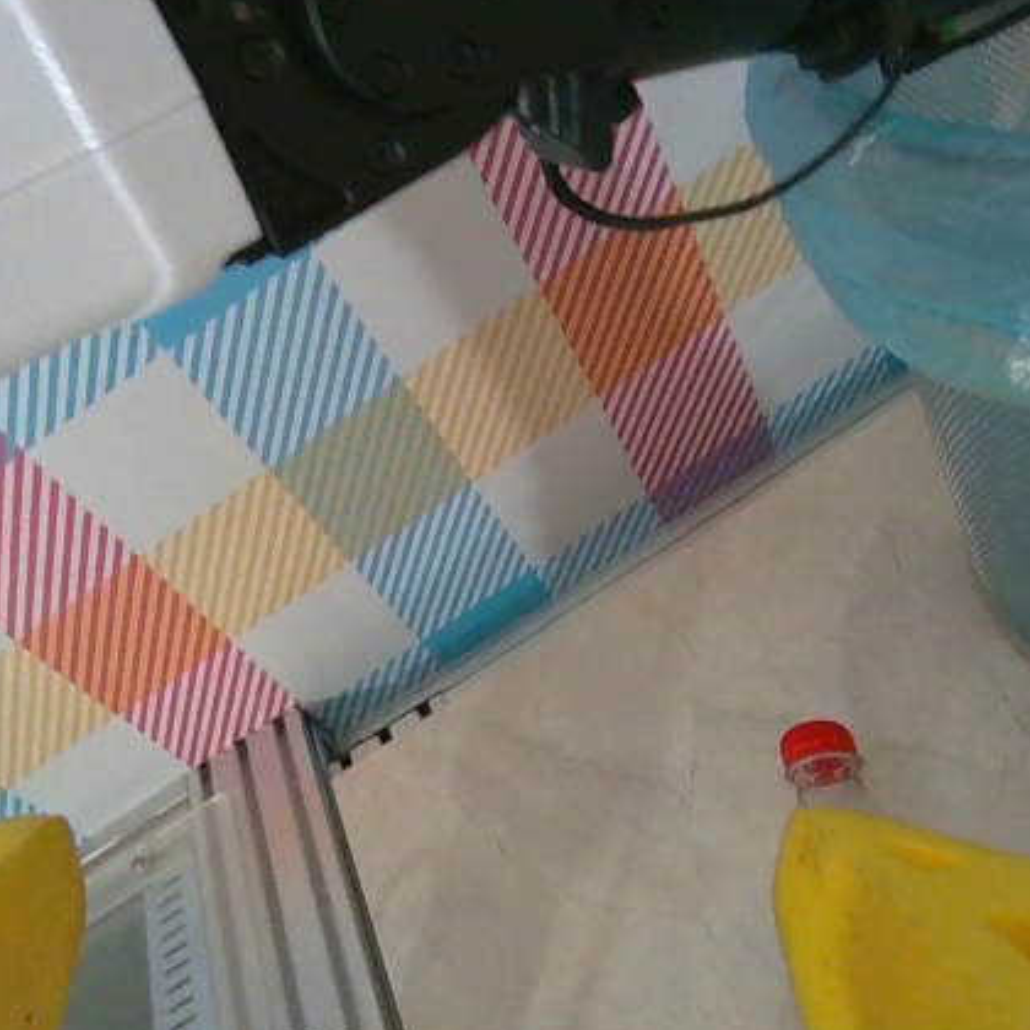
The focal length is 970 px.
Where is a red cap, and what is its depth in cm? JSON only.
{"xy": [820, 759], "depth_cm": 39.6}
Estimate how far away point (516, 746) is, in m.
0.524
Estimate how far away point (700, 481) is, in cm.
62.2
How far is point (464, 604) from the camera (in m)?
0.620
